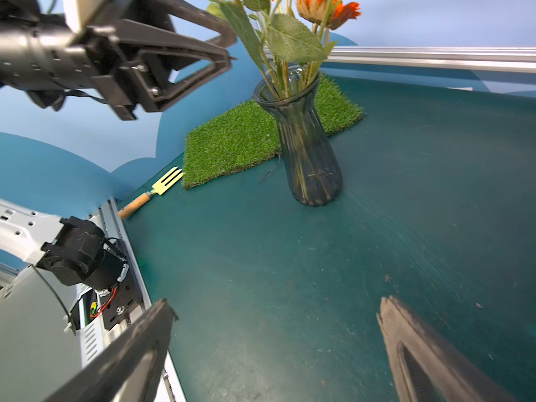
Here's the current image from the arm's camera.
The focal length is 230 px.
How far does the vase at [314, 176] sit to either side of the jaws, in cm?
Answer: right: 7.1 cm
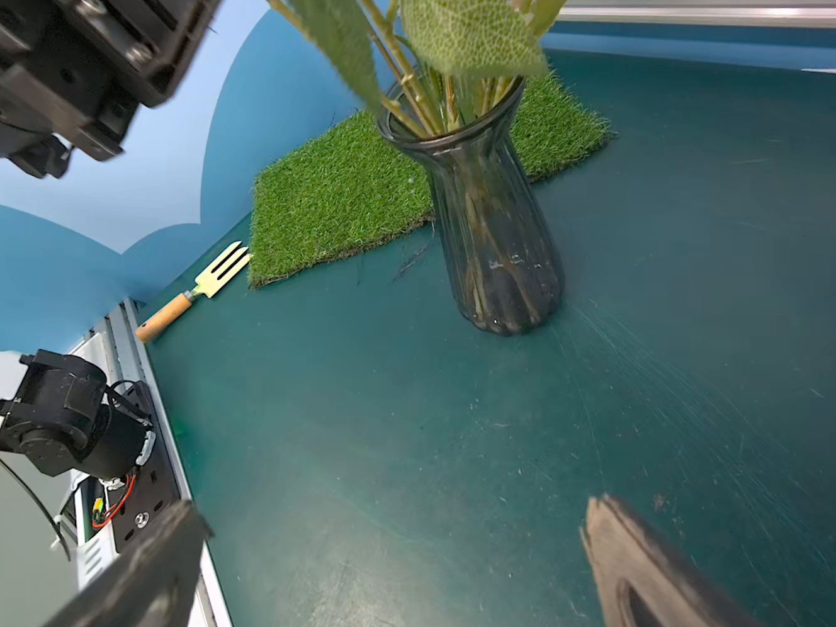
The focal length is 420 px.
How far does the vase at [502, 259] sit to either side of the jaws, in cm?
Answer: right: 9.2 cm
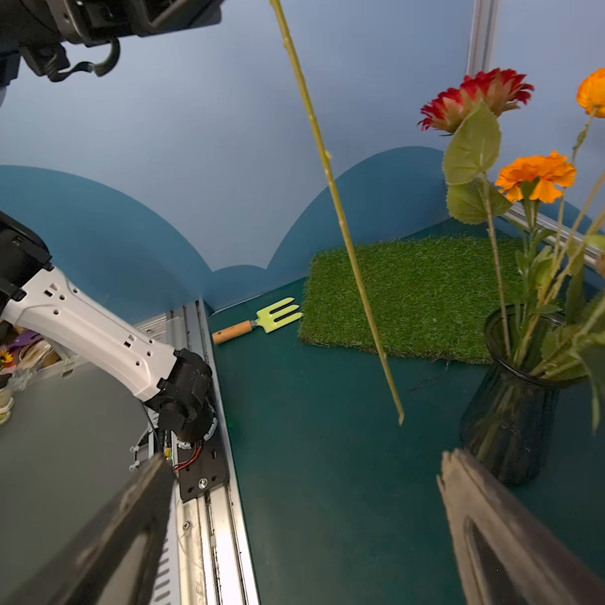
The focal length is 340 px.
How far does the vase sit to either side of the jaws, in cm?
Answer: right: 23.9 cm
